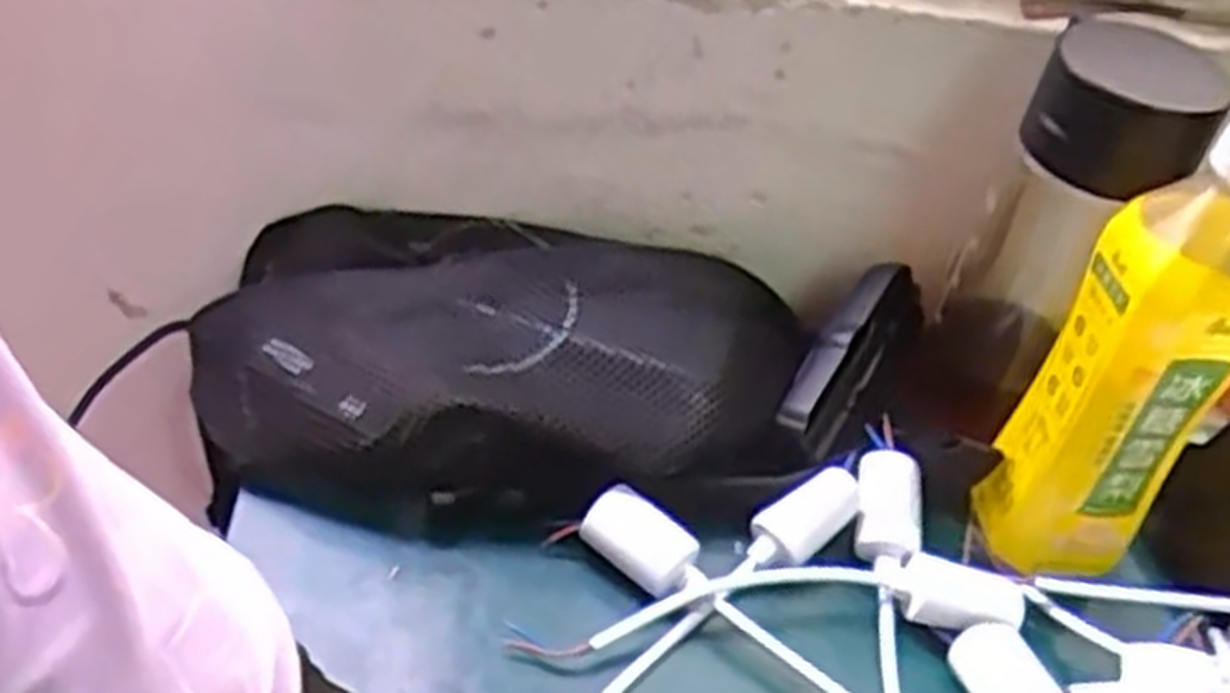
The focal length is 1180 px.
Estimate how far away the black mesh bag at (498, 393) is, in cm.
53.3
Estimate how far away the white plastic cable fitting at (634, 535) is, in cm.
49.0
